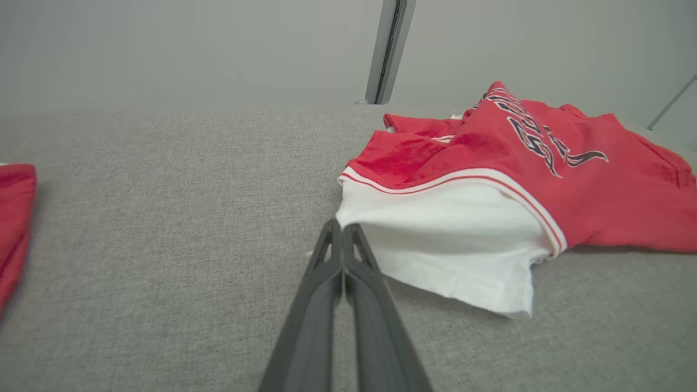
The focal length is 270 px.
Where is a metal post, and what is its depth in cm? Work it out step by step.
Location: (390, 49)
Endpoints: (374, 48), (402, 54)
Apparent size = sqrt((402 - 374)**2 + (54 - 48)**2) = 29 px
Actual size ~ 6.4 cm
Distance from the camera = focal length * actual size / apparent size = 270 * 6.4 / 29 = 59.6 cm
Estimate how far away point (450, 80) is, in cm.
65.9
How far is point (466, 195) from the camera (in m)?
0.15
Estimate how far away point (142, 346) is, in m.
0.11
